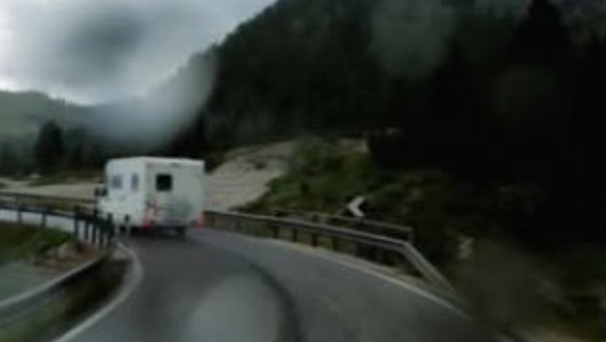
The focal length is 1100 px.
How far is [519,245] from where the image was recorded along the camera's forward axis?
39.9 metres

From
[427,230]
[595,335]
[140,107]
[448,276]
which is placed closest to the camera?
[595,335]

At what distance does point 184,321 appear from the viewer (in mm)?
15554

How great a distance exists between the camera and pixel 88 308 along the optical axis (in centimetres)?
1745

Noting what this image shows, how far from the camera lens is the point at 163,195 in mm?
40508

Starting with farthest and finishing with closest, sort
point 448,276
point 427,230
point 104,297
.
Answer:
point 427,230, point 448,276, point 104,297

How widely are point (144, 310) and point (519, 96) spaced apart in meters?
48.9

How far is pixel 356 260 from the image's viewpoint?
30.7 meters

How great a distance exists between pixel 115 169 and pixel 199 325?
28284 millimetres

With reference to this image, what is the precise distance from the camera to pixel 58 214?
1506 inches

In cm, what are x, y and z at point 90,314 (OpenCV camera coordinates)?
(-313, 212, 1665)

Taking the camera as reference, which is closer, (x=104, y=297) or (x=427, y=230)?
(x=104, y=297)

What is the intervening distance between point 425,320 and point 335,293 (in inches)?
161

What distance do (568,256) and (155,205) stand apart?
14.9 m

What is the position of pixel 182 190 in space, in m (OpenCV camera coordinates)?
(-4.39, 0.70, 40.96)

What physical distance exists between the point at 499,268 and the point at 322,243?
19.2 m

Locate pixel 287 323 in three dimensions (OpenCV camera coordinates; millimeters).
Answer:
(-204, 2104, 15242)

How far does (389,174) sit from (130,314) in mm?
54045

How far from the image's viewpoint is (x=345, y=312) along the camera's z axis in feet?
55.6

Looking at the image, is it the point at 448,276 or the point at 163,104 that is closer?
the point at 448,276

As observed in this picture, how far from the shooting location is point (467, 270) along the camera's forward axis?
2251 centimetres

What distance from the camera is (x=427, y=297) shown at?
20338 mm

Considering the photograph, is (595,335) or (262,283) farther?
(262,283)
